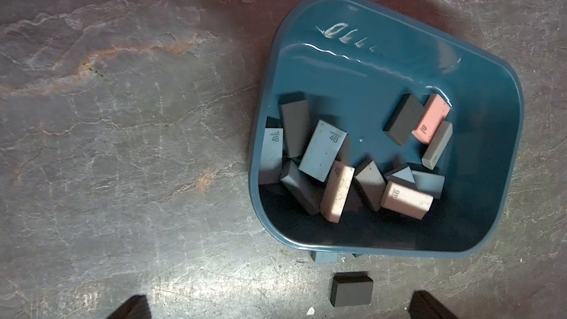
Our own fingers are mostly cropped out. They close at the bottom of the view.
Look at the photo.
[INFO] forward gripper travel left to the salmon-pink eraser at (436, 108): 20.7 centimetres
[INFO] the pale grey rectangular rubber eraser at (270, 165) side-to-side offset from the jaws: left by 0.8 centimetres
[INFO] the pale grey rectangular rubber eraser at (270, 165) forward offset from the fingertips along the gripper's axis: 13.5 centimetres
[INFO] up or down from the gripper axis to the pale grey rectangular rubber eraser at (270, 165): down
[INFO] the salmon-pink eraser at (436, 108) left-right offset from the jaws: right by 16.5 centimetres
